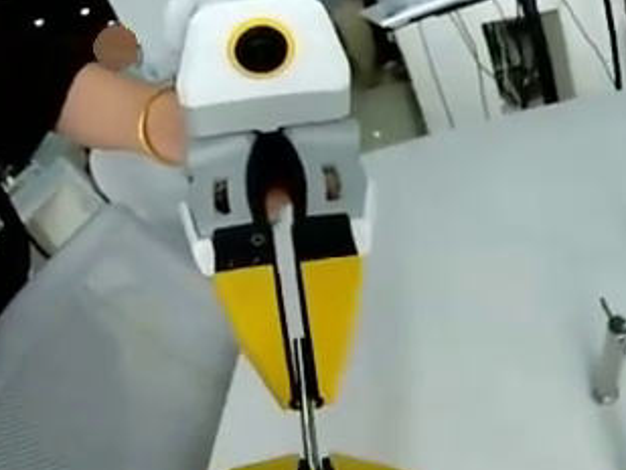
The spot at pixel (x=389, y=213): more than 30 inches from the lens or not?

no

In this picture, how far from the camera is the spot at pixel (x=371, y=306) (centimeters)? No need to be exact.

approx. 34 centimeters

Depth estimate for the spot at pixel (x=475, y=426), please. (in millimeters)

approx. 223 millimeters

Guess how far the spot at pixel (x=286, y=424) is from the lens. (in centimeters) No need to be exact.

approx. 28 centimeters

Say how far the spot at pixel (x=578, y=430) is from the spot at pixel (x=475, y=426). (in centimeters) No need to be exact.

approx. 6 centimeters

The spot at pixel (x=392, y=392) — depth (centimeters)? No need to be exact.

approx. 27 centimeters

